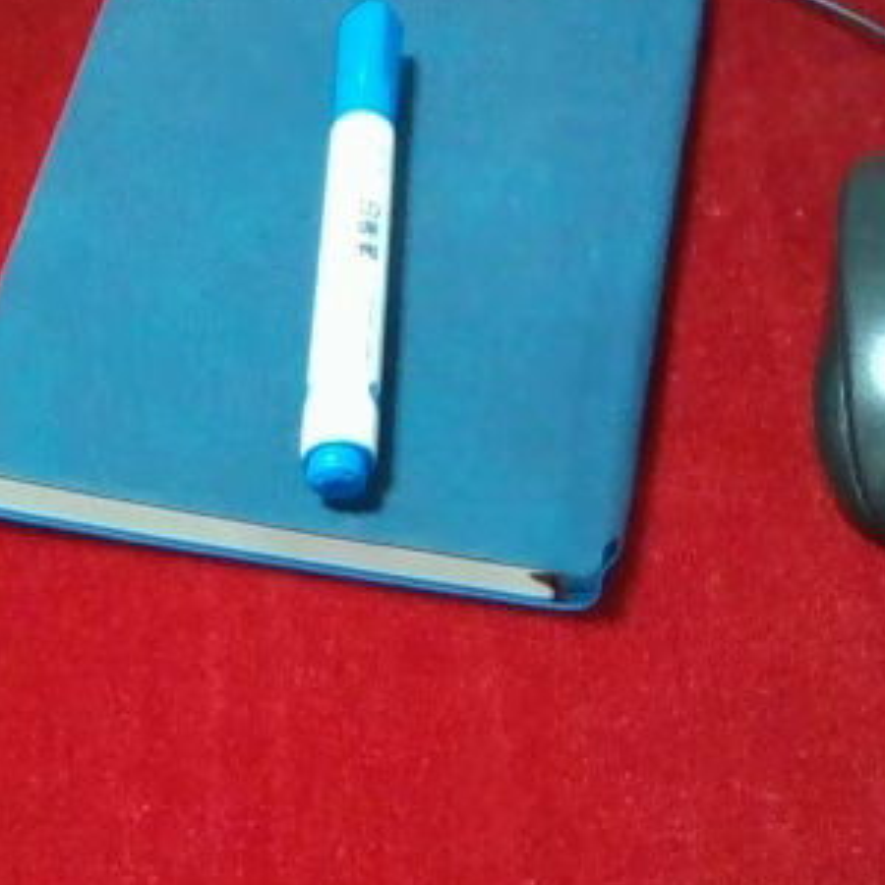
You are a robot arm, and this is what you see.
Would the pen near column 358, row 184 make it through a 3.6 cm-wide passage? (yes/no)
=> Yes
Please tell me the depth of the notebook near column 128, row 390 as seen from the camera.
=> Looks like 41.5 cm.
